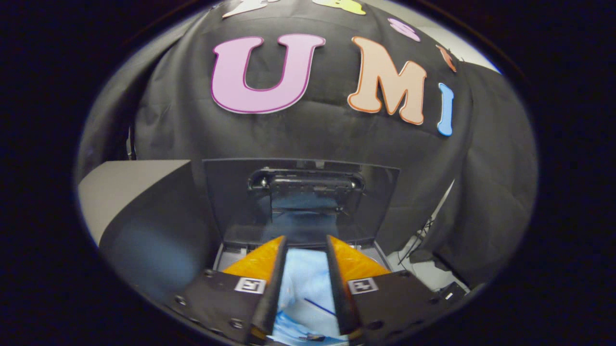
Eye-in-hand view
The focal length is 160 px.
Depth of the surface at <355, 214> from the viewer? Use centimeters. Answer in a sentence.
The range from the camera to the surface at <355, 214> is 30.3 cm.
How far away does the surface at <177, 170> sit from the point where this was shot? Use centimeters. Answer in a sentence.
Measured from the camera, the surface at <177, 170> is 16.8 cm away.
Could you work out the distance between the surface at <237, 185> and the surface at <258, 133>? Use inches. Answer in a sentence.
The direct distance between the surface at <237, 185> and the surface at <258, 133> works out to 8.1 in.
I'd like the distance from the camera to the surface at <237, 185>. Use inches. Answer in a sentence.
Along the camera's viewing axis, the surface at <237, 185> is 9.4 in out.
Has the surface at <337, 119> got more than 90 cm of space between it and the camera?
nope
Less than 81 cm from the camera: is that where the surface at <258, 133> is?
yep
